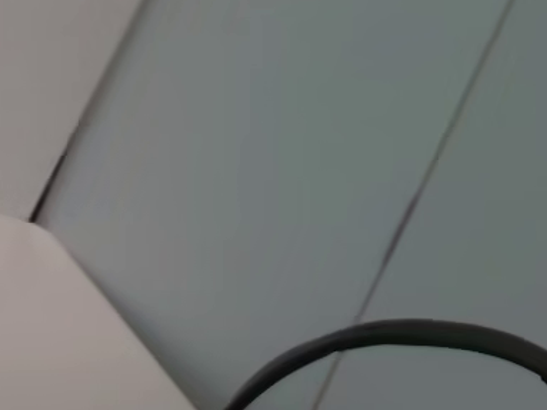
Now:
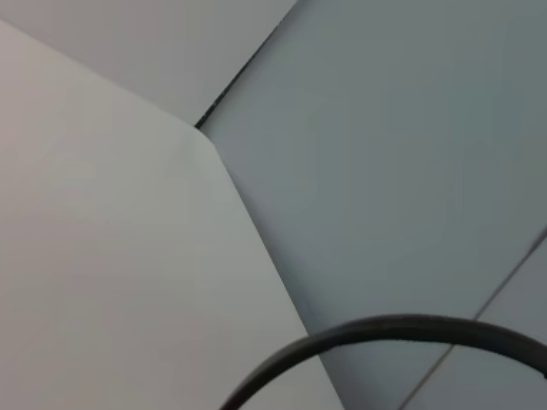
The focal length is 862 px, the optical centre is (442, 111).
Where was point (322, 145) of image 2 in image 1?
[165, 207]
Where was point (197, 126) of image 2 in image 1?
[31, 219]
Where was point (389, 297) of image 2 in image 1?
[263, 341]
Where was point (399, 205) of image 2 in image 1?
[253, 247]
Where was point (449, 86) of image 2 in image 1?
[277, 120]
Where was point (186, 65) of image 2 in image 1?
[4, 160]
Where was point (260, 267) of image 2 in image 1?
[127, 346]
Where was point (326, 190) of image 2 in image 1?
[179, 252]
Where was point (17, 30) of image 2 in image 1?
out of view
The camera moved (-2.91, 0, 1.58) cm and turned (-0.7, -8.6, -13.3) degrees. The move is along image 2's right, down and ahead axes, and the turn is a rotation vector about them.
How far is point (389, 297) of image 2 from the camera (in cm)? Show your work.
In image 1: (263, 341)
Lens distortion: small
Without the rotation = (263, 341) rotated by (0.7, 8.6, 13.3) degrees = (349, 293)
Parallax in x = 349 - 389 = -40 px
Pixels from centre = 349 - 442 = -93 px
Depth = (focal length × move right - pixels from centre × move ahead) / parallax = (862 × (-2.91) - (-93) × 1.58) / (-40) = (-2508.42 - (-146.94)) / (-40) = -2361.48 / (-40) = 59.0 cm
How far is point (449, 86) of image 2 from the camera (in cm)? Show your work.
In image 1: (277, 120)
Lens distortion: small
Without the rotation = (277, 120) rotated by (0.7, 8.6, 13.3) degrees = (411, 87)
Parallax in x = 411 - 449 = -38 px
Pixels from centre = 411 - 442 = -31 px
Depth = (focal length × move right - pixels from centre × move ahead) / parallax = (862 × (-2.91) - (-31) × 1.58) / (-38) = (-2508.42 - (-48.98)) / (-38) = -2459.44 / (-38) = 64.7 cm
